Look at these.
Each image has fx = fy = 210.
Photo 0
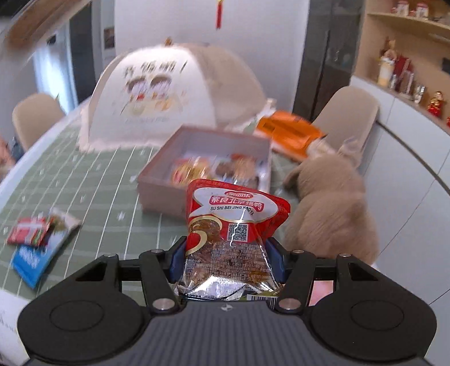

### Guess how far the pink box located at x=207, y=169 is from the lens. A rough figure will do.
0.38 m

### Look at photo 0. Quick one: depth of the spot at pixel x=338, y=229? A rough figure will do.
0.21 m

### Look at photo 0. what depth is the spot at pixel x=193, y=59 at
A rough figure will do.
0.51 m

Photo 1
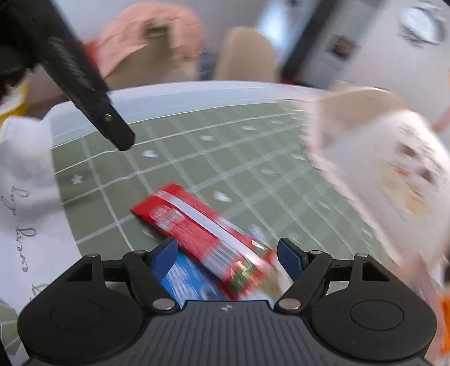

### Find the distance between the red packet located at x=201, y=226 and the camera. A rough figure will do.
0.20 m

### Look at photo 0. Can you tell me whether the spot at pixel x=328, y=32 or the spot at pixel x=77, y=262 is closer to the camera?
the spot at pixel x=77, y=262

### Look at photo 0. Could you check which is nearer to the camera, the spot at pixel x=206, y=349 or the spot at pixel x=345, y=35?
the spot at pixel x=206, y=349

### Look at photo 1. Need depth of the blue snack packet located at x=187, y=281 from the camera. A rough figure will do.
0.17 m

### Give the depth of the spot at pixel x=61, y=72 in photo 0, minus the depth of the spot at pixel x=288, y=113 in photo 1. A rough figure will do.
1.54 m

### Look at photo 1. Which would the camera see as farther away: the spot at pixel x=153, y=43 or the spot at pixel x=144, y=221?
the spot at pixel x=153, y=43

